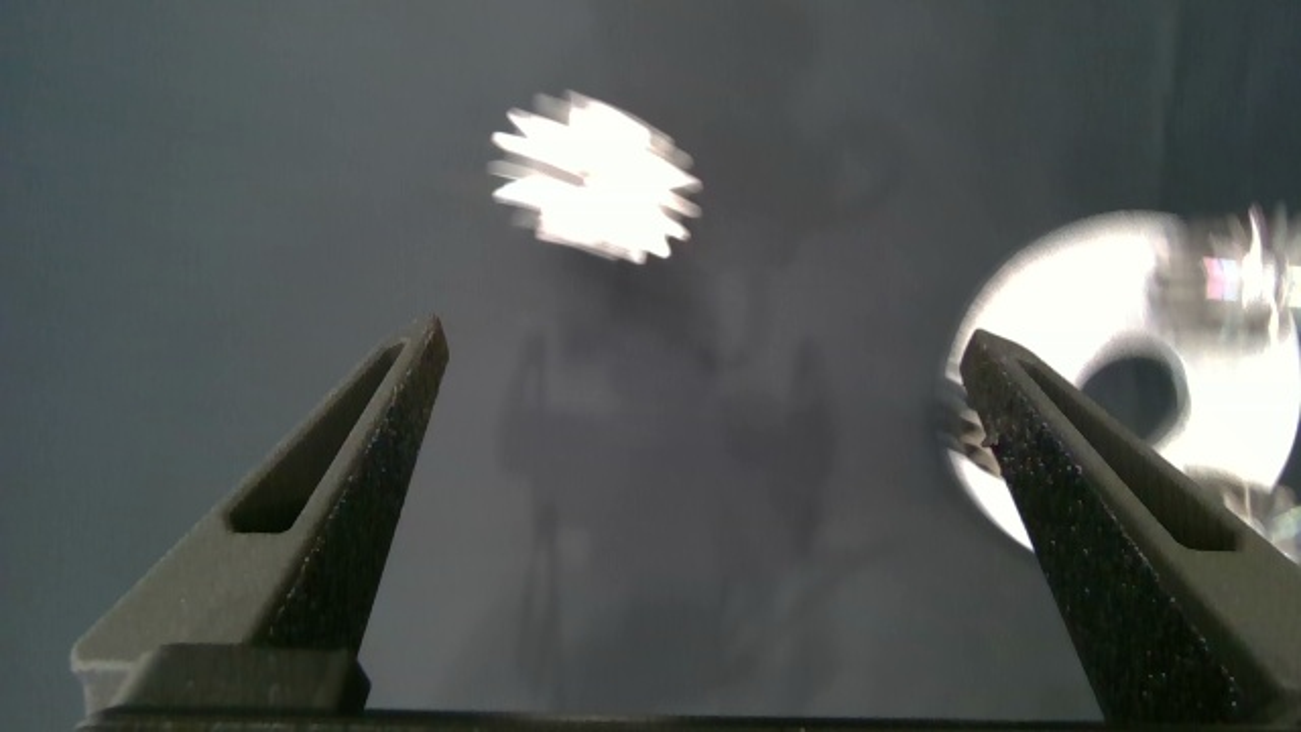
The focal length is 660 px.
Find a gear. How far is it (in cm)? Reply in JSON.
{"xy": [596, 177], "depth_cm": 23.5}
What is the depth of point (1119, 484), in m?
0.085
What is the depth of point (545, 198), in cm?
23.1
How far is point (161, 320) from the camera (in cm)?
26.5
